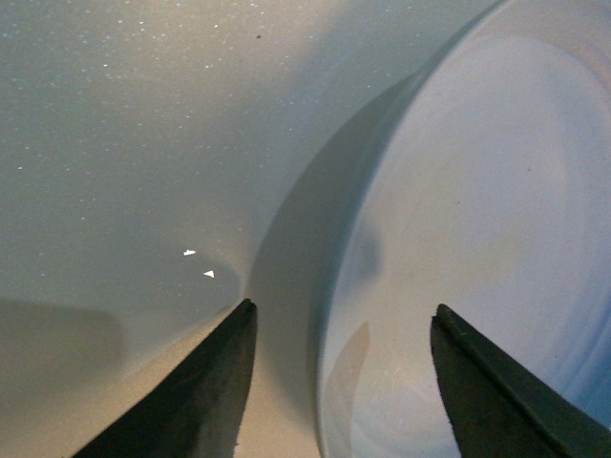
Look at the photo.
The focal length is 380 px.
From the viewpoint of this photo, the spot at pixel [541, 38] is 12.3 cm away.
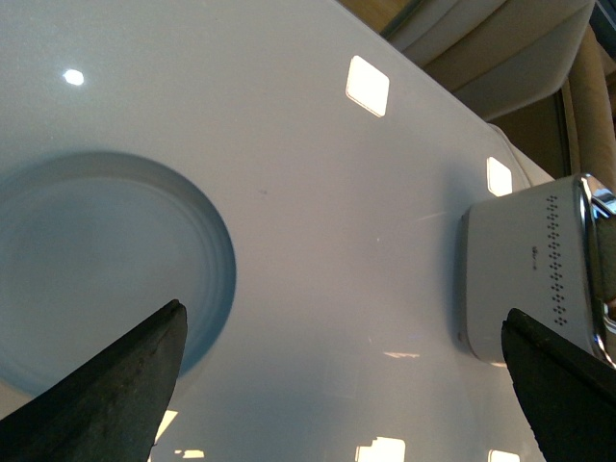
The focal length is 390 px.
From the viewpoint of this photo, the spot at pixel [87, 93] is 35.0 cm away.
